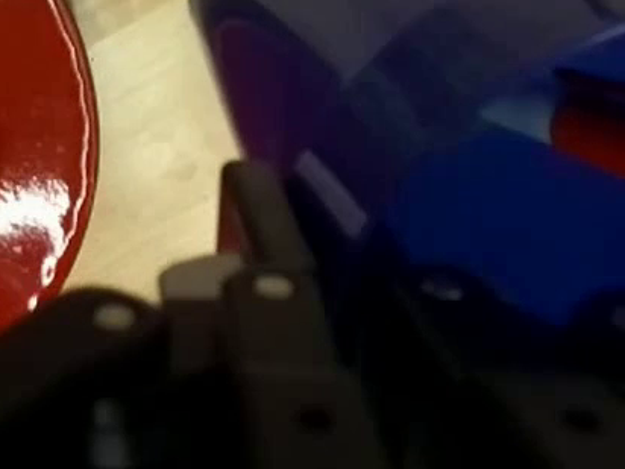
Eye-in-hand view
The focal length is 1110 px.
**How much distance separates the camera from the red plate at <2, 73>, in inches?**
13.4

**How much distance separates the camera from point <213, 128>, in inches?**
15.7

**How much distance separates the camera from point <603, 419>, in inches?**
4.1

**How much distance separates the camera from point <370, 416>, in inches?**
4.0

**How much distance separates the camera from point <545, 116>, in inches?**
7.9

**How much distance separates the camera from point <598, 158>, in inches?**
7.7

